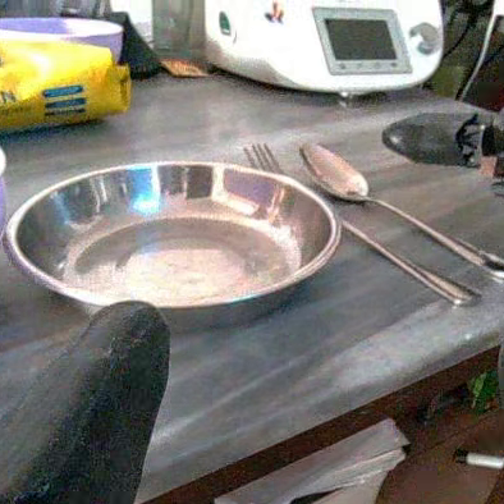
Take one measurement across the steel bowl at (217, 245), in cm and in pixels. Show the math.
Actual span ≈ 15.1 cm
Opposite edges: (5, 245), (337, 245)
Apparent span = 337 - 5 = 332 px
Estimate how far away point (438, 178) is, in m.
0.428
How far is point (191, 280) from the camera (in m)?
0.265
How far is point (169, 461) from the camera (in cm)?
17.9
